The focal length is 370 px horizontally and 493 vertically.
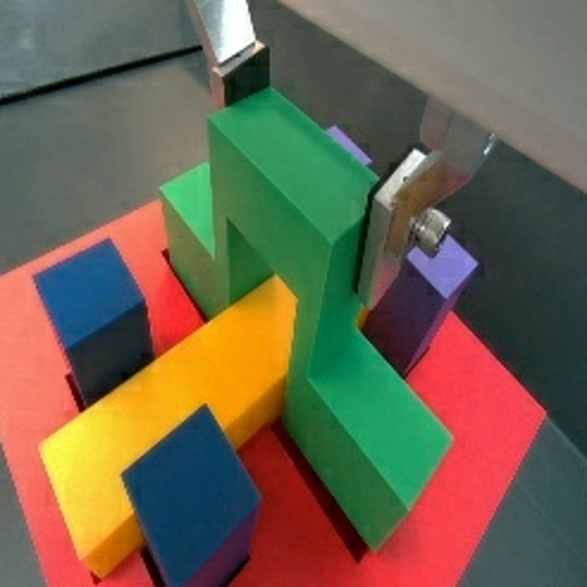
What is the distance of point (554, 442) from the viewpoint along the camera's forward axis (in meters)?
0.271

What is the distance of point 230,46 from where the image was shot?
12.9 centimetres

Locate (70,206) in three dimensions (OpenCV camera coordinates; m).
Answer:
(-0.182, -0.053, 0.298)

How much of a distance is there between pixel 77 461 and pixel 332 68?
0.319 meters

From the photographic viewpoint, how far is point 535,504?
0.245 m

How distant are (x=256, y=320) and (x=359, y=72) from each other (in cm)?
23.3

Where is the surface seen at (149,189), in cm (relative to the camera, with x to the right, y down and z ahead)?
(-12.6, -6.8, 32.3)

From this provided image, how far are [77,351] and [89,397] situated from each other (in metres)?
0.026

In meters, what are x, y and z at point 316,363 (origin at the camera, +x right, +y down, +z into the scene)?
(0.009, 0.020, 0.143)

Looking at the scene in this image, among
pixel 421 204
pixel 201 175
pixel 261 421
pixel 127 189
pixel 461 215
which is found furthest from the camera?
pixel 127 189

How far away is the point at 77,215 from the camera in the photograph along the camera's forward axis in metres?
0.294

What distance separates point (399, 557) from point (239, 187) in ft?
0.446

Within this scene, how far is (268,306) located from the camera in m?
0.181

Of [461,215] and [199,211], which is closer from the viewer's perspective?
[199,211]

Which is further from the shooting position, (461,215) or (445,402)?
(461,215)

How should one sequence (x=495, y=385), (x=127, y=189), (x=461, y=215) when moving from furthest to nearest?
1. (x=127, y=189)
2. (x=461, y=215)
3. (x=495, y=385)

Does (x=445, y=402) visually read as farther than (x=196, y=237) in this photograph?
Yes

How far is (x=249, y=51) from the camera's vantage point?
0.133 metres

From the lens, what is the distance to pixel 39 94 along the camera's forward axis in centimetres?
36.1

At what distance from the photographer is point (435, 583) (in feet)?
0.524

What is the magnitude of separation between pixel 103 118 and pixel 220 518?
0.350 m

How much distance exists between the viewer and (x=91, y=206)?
0.990 feet

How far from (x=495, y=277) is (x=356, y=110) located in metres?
0.161
